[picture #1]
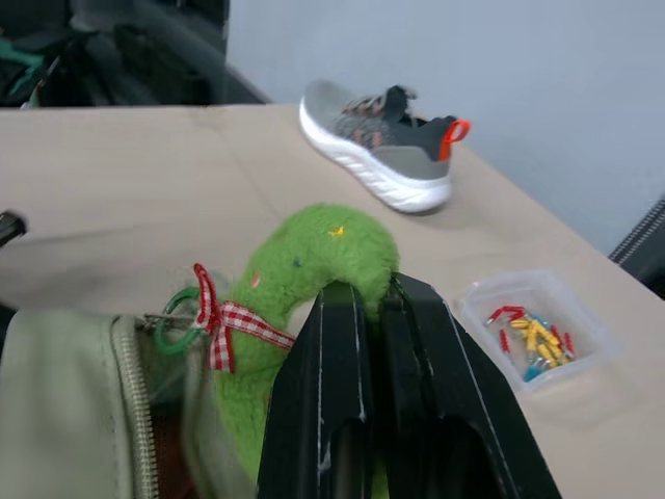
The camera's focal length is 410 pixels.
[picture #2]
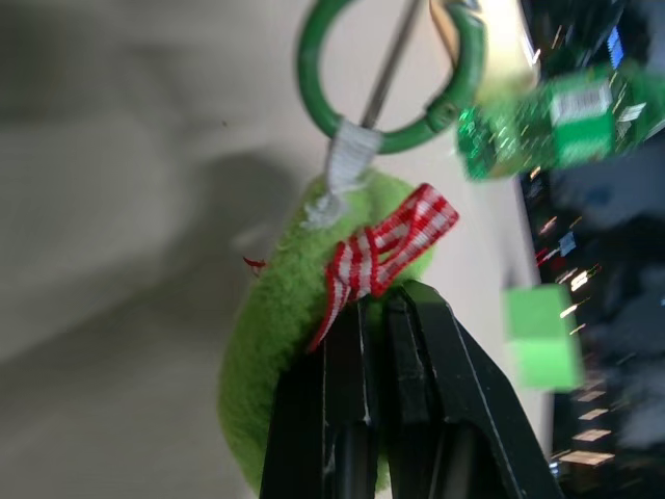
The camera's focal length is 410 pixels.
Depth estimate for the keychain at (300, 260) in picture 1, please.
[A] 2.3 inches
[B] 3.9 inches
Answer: B
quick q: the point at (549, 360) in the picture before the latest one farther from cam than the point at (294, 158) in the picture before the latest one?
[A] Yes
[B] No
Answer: B
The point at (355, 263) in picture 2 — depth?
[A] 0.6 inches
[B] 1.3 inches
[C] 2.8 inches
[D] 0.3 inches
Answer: C
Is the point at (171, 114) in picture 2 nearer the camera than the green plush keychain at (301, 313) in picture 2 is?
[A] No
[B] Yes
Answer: A
